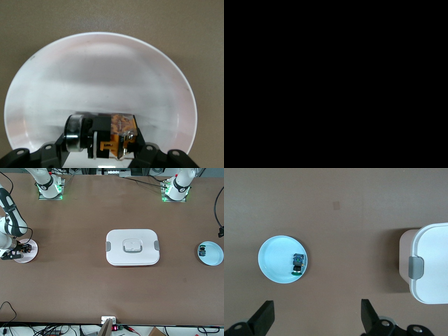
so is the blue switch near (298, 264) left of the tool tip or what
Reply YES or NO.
YES.
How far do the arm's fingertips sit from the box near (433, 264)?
38.7 cm.
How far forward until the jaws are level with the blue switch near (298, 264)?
37.3 cm.
